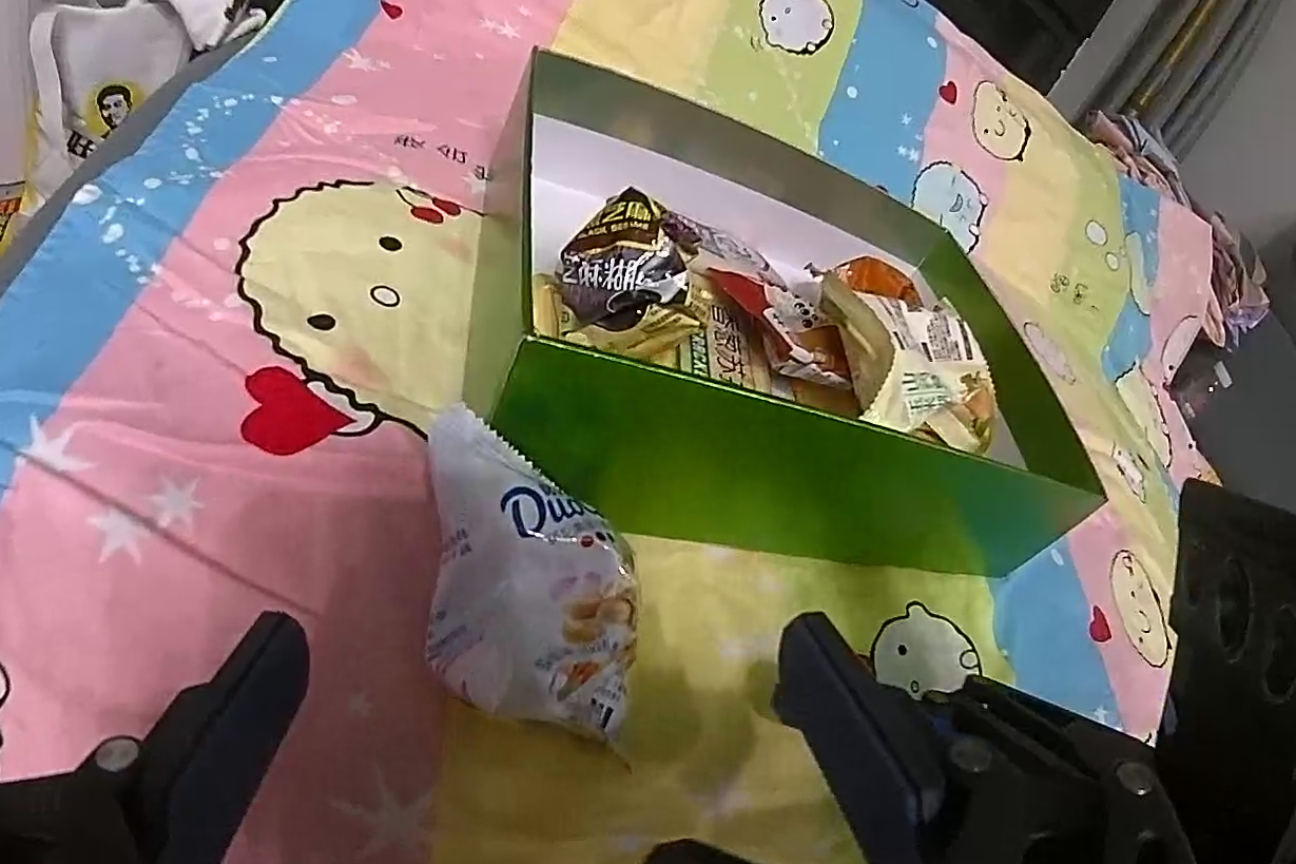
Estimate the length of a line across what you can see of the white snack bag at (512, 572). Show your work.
Actual span ≈ 4.4 cm
Edge pixels: (437, 572), (635, 574)
Apparent span = sqrt((635 - 437)^2 + (574 - 572)^2) = 198 px
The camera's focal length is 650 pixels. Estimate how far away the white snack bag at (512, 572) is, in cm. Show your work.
Distance = focal length * actual span / apparent span = 650 * 4.4 / 198 = 14.4 cm
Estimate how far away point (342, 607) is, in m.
0.152
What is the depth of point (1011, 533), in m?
0.220
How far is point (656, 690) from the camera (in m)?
0.176
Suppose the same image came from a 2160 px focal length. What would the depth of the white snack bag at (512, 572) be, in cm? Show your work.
Distance = focal length * actual span / apparent span = 2160 * 4.4 / 198 = 48.0 cm
